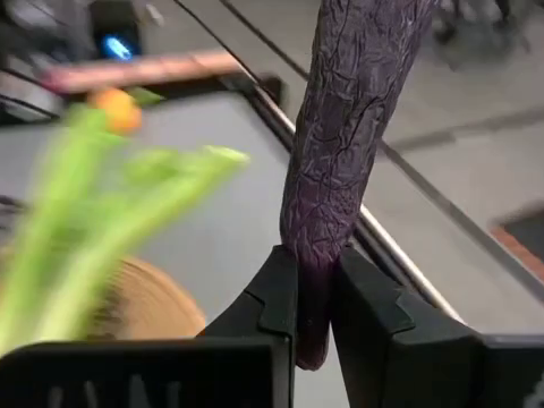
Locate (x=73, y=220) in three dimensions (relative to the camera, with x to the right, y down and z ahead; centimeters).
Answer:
(-11.6, 1.0, 21.8)

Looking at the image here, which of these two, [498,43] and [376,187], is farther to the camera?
[498,43]

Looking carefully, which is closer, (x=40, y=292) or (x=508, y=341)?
(x=508, y=341)

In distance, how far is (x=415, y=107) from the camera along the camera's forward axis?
95.84 inches

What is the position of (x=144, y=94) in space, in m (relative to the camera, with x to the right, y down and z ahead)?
(-0.202, -0.174, 0.588)

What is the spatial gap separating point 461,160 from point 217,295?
2.038 m

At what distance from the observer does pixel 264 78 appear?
61.6cm

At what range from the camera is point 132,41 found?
177.2cm

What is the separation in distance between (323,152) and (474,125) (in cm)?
262.0

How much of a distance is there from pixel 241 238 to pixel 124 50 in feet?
5.615

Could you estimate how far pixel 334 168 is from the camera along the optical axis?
3.62 inches

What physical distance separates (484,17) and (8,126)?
3198mm

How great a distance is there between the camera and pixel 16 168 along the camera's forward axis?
1.484 feet

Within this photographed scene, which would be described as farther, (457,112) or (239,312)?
(457,112)

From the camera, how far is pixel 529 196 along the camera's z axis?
1.832m

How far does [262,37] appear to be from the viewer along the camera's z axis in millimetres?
3026

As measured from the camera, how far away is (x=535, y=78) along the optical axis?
9.507 ft
